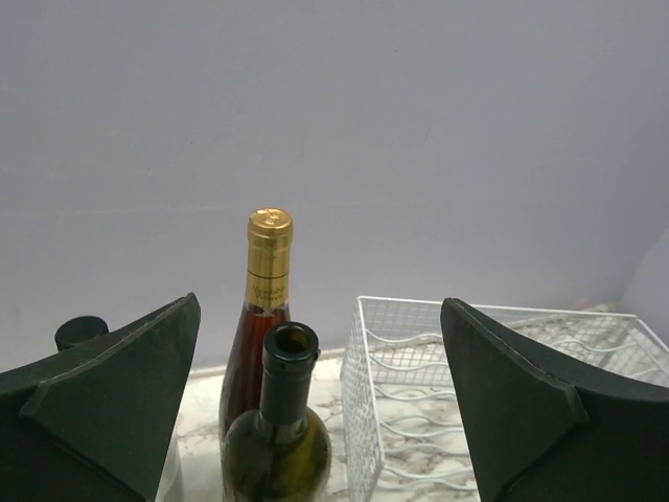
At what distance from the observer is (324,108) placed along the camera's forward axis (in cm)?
40.6

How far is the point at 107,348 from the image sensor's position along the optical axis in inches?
3.77

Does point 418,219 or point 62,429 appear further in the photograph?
point 418,219

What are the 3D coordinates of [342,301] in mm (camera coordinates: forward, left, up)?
(573, -6, -64)

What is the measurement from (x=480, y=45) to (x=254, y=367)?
0.385m

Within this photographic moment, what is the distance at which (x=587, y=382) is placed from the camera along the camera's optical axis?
0.074m

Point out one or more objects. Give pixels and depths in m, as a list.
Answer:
- gold-capped bottle [268,303]: 0.284 m
- uncorked green bottle [281,417]: 0.239 m

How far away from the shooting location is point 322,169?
44.6cm

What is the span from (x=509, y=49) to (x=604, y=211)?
13.97 inches

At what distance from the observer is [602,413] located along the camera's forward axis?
60mm

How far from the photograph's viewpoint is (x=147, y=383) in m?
0.110

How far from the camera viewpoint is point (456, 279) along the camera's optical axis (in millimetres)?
624

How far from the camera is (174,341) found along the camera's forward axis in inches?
5.00

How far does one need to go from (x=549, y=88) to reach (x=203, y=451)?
57.7 centimetres

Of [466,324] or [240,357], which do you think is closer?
[466,324]

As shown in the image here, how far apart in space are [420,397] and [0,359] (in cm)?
50.4

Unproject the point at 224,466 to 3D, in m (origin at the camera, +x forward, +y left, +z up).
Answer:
(0.268, 0.075, -0.139)

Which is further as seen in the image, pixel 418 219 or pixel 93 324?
pixel 418 219
